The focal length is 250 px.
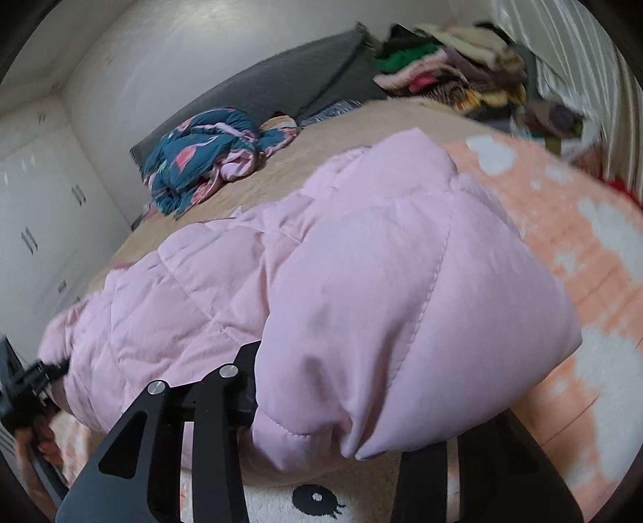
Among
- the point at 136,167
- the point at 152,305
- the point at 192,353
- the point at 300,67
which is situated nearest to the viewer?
the point at 192,353

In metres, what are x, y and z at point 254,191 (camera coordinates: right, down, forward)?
(-0.185, -0.205, 0.662)

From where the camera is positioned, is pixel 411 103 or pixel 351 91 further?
pixel 351 91

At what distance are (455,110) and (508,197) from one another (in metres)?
1.105

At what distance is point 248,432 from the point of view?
0.060 metres

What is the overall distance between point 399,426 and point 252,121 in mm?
1450

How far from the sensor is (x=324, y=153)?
0.687 metres

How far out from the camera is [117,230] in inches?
79.43

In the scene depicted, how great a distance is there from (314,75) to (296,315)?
1.832 meters

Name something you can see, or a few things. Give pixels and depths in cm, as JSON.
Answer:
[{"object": "jacket", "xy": [382, 290], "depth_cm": 5.5}, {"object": "blue patterned garment", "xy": [201, 157], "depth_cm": 87.9}]

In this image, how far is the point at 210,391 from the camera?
0.067m

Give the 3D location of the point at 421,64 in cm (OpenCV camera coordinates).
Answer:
(53.8, -105.3, 90.1)

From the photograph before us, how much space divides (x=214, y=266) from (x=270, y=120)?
1.643 metres

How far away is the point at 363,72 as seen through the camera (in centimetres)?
130.7

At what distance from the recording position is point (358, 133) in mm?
744

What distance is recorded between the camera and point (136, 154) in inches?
62.40

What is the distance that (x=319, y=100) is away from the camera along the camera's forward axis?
143.2cm

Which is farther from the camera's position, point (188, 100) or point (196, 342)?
point (188, 100)
